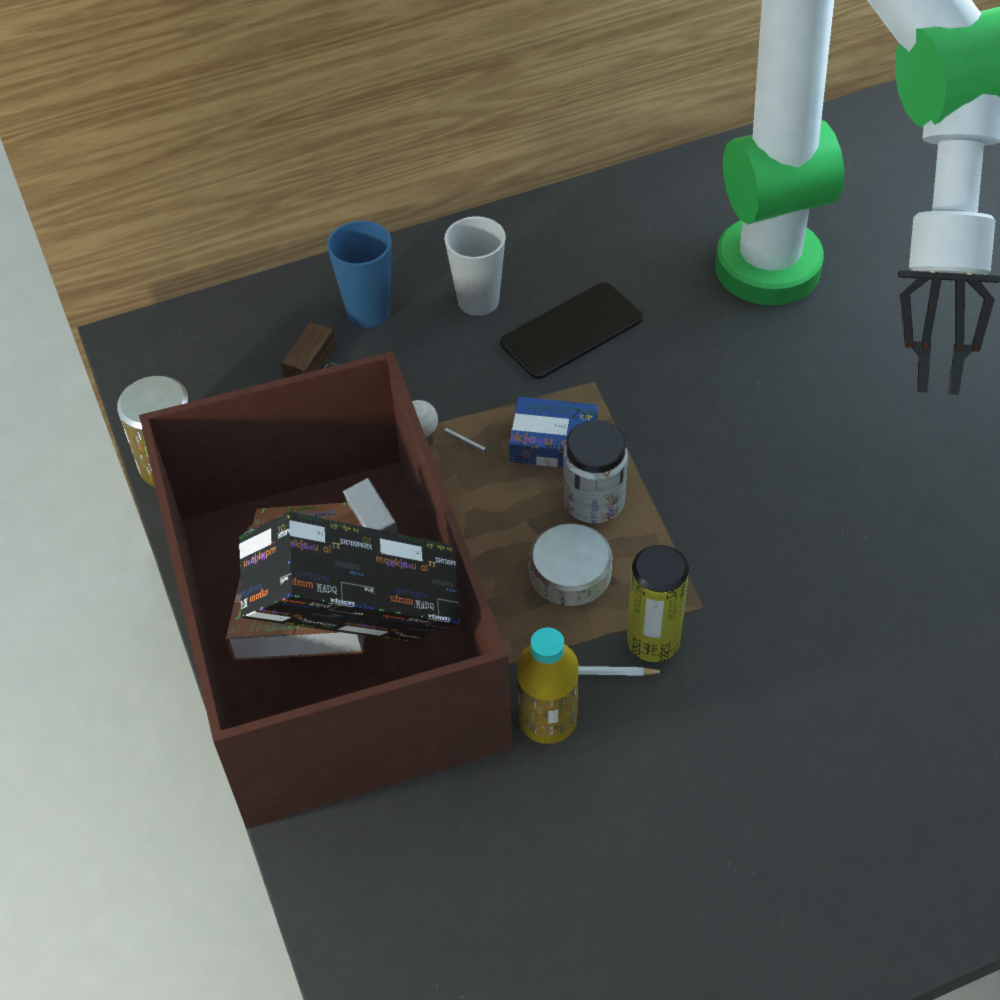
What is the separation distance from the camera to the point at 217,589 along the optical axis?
1558 mm

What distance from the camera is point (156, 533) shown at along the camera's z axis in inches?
63.32

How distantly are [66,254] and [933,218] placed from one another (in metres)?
1.033

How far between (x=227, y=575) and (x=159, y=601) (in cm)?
79.0

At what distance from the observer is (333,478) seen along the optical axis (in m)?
1.639

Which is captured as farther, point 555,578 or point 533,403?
point 533,403

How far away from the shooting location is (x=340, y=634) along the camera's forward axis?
4.459 feet

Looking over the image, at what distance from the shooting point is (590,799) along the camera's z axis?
1407mm

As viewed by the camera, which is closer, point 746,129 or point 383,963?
point 383,963

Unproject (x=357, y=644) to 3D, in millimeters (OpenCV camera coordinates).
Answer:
(-129, 131, 1367)

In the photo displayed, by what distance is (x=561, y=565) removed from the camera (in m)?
1.525

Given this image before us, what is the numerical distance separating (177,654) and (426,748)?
3.166ft

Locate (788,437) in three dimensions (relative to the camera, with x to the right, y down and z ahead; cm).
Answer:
(31.9, -6.9, 166.3)

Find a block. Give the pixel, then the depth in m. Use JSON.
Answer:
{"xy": [370, 507], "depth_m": 1.448}

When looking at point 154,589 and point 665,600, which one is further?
point 154,589

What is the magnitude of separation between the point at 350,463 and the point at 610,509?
0.286m

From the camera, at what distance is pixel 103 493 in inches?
96.34

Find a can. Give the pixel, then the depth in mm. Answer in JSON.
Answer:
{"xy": [657, 603], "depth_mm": 1404}

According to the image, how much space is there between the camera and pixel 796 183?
165.8 cm
